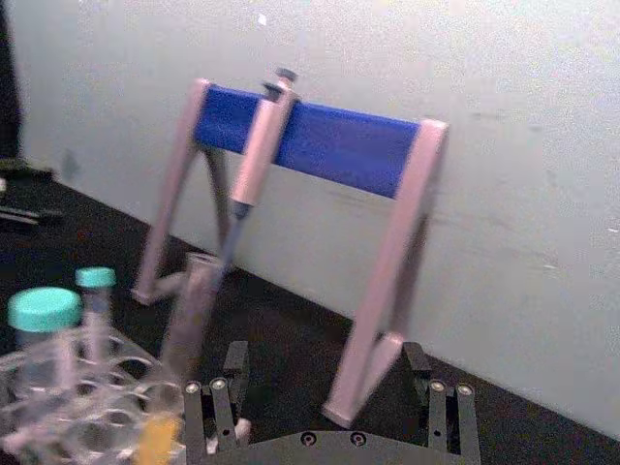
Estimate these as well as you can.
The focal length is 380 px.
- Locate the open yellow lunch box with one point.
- No open yellow lunch box in view, so I can't say.
- distance camera the test tube rack
- approximately 0.255 metres
